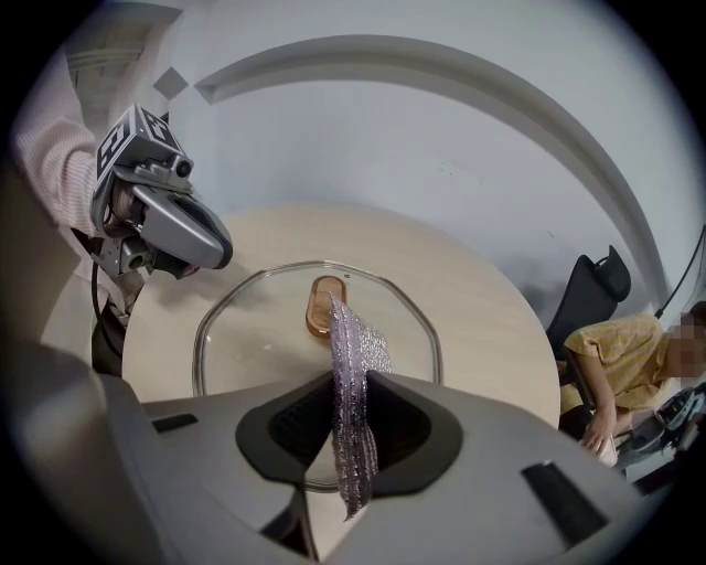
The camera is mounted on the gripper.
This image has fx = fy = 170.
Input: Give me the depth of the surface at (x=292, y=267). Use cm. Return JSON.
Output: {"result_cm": 29.7}
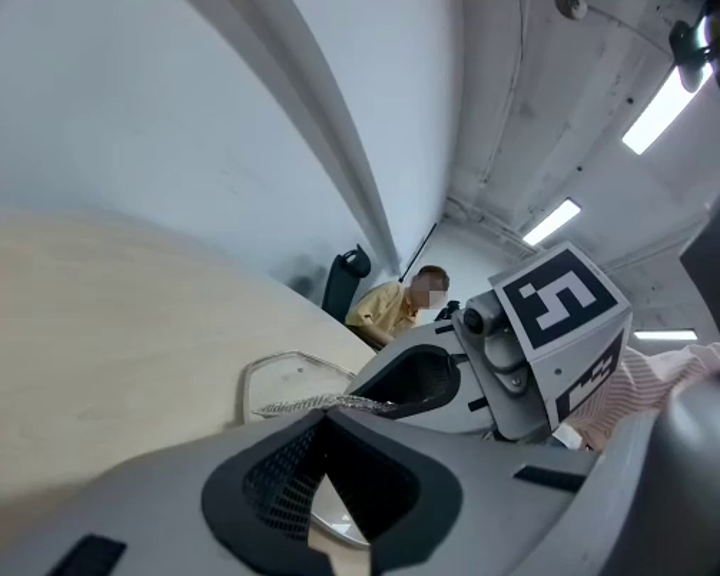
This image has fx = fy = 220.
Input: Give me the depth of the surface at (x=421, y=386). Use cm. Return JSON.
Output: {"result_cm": 18.1}
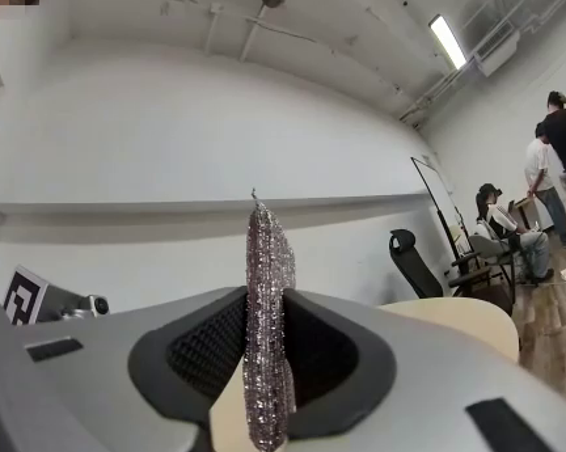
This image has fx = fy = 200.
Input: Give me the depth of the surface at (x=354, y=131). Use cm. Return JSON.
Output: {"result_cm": 203.5}
